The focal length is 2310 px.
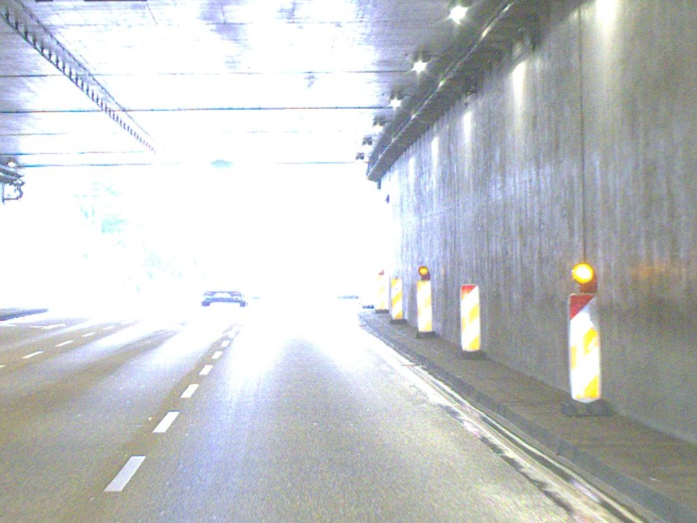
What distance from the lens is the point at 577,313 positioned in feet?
89.6

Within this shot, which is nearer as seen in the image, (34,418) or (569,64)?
(34,418)

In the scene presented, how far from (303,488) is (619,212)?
326 inches

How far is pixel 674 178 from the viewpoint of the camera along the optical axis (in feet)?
66.9

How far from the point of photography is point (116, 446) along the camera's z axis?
772 inches

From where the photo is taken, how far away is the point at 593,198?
85.0 feet

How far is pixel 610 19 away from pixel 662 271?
4197 millimetres

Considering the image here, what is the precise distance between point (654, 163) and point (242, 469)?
5.90m

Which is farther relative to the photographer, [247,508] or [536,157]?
[536,157]

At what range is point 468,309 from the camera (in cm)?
4400

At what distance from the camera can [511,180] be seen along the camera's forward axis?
1397 inches

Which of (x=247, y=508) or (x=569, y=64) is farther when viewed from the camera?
(x=569, y=64)

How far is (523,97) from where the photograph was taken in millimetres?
33465

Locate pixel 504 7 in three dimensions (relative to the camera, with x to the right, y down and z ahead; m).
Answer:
(2.18, -3.54, 32.60)

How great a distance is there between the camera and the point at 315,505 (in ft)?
49.1

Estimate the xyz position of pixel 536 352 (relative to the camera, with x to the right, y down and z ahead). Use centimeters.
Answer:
(257, 124, 3173)

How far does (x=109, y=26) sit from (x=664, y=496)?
2124 cm

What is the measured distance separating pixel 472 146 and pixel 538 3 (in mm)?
16024

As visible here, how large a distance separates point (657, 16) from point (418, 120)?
119 feet

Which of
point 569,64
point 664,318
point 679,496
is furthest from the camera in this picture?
point 569,64

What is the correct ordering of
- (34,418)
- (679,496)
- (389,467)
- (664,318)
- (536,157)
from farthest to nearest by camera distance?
(536,157), (34,418), (664,318), (389,467), (679,496)

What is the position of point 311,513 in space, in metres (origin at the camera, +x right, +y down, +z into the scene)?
(-0.24, 1.59, 14.72)

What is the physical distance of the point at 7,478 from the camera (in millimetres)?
16548
